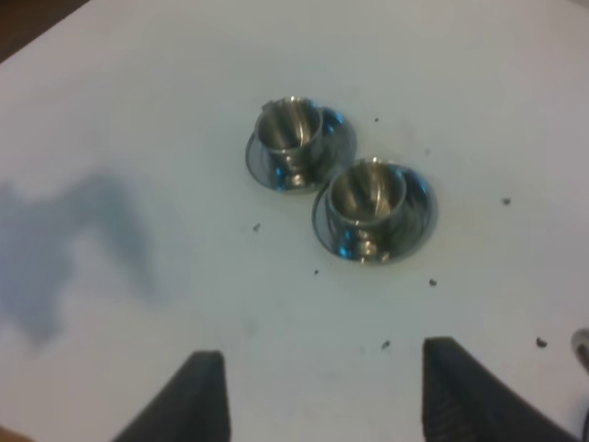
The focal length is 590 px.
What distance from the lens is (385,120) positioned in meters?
0.54

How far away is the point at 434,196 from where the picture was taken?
0.48 metres

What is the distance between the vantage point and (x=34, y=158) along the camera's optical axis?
63.1cm

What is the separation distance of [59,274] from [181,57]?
27.1 cm

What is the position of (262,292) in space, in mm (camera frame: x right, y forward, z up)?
(-26, 480, -58)

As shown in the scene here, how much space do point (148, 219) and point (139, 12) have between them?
1.009 ft

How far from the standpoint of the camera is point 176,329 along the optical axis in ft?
1.58

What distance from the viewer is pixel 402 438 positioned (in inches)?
15.55

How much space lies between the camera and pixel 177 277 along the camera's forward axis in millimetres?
508

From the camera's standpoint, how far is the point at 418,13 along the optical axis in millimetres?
599

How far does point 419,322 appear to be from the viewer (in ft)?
1.42

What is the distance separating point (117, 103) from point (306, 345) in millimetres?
358

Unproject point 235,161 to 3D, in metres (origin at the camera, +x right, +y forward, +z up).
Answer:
(-0.056, 0.559, 0.057)

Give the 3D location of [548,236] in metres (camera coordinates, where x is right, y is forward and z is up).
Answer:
(0.189, 0.442, -0.012)

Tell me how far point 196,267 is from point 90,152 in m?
0.20

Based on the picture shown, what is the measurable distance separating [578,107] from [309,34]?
275mm

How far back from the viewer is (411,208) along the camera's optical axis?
47.5 cm

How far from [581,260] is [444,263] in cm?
9.5
